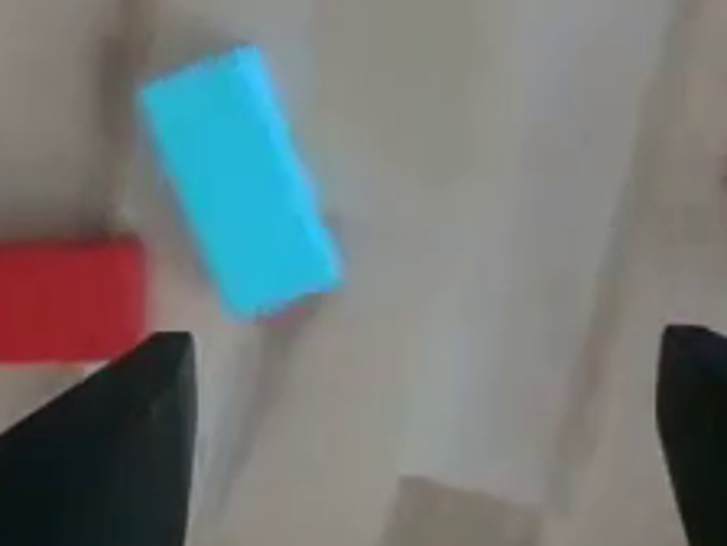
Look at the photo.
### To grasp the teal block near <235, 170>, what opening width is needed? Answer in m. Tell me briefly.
The teal block near <235, 170> has a width of 0.031 metres.

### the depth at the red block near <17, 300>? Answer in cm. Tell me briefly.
The red block near <17, 300> sits 26.4 centimetres from the camera.

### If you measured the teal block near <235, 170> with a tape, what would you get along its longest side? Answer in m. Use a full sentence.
A ruler laid along the teal block near <235, 170> would read about 0.061 metres.

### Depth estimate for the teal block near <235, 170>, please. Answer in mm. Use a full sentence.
The camera sees the teal block near <235, 170> at a depth of 255 millimetres.

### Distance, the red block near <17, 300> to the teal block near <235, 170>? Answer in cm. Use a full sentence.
The 3D distance between the red block near <17, 300> and the teal block near <235, 170> comes to 6.5 centimetres.

